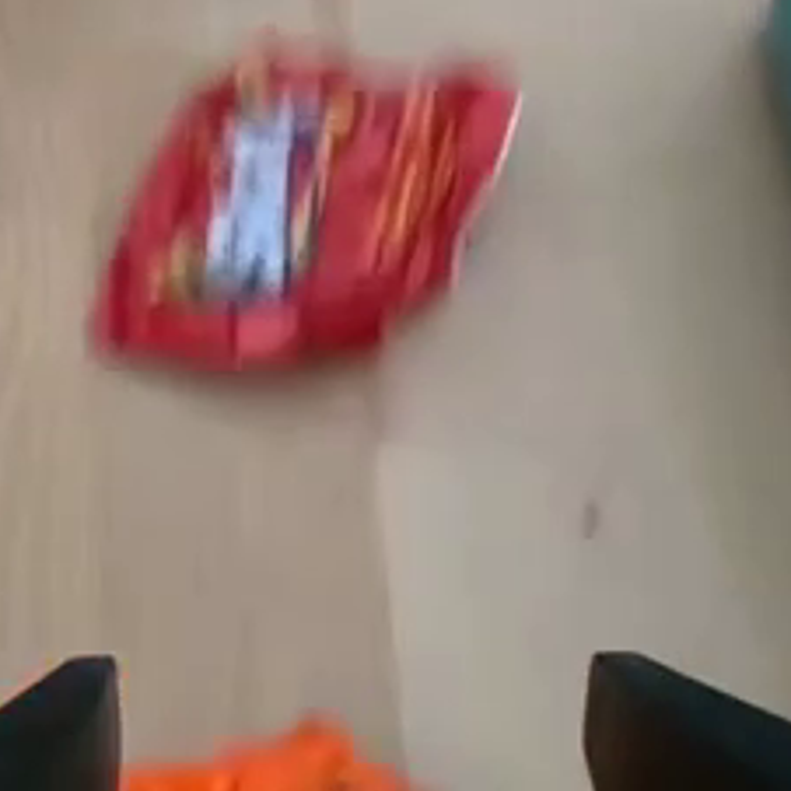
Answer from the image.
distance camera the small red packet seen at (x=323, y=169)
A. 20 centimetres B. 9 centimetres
A. 20 centimetres
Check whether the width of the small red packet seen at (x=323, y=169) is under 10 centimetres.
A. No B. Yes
B. Yes
